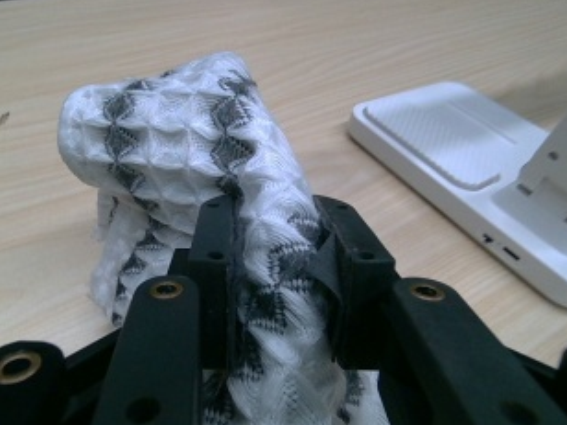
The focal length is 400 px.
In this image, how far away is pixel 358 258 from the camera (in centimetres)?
7.6

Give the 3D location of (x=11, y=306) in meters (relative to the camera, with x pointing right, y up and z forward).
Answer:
(-0.119, -0.041, 0.162)

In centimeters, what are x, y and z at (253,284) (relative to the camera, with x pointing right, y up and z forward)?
(-0.6, -1.5, 8.1)

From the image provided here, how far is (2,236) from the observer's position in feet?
0.608

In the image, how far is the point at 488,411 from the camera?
0.049m

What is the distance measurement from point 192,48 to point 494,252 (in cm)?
28.0

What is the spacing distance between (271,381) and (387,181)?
0.647 ft

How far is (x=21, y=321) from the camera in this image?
15.9 cm

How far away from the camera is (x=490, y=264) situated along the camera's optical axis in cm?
22.0

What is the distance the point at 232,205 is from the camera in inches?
3.75

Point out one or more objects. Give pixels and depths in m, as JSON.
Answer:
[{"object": "cloth", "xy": [185, 138], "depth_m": 0.100}]

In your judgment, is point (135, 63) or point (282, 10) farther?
point (282, 10)

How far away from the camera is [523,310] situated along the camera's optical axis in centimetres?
20.3

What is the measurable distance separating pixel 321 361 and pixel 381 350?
0.039 ft

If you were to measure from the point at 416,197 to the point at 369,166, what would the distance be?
0.035 metres

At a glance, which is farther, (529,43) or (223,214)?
(529,43)

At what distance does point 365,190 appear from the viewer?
0.806 ft
